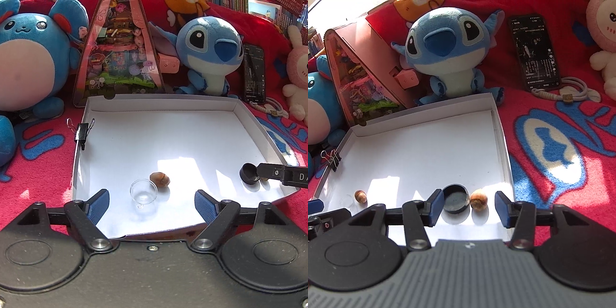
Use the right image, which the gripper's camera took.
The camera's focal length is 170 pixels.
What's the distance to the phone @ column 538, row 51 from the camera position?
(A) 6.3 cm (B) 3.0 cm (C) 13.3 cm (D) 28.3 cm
(D) 28.3 cm
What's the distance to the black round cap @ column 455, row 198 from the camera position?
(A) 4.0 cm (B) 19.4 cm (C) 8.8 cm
(B) 19.4 cm
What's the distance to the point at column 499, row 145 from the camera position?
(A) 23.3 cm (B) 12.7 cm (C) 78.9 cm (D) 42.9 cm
(A) 23.3 cm
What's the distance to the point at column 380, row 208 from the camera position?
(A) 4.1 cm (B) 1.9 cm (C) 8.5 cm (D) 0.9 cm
(C) 8.5 cm
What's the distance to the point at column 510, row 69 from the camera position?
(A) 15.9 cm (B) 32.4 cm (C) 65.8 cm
(B) 32.4 cm
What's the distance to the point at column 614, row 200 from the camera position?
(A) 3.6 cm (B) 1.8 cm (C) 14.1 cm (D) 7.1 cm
(C) 14.1 cm
